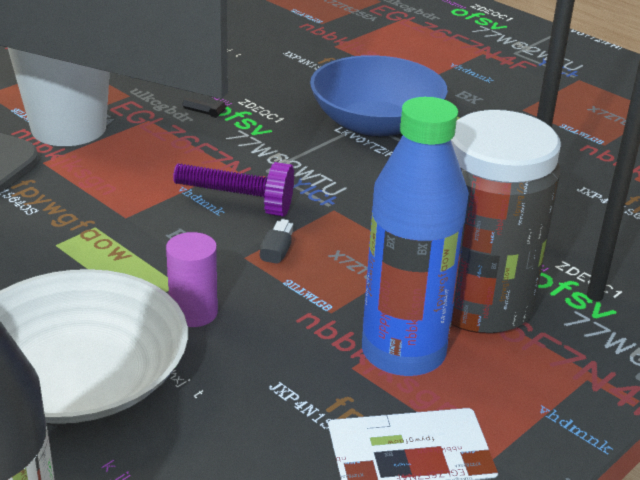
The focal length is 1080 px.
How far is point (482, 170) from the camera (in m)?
0.62
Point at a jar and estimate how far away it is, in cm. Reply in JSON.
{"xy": [503, 217], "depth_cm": 63.2}
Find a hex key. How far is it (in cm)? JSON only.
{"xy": [204, 107], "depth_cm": 91.4}
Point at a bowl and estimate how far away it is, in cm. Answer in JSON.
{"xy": [94, 339], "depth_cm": 66.4}
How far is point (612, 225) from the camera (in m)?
0.69
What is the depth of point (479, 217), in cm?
63.6
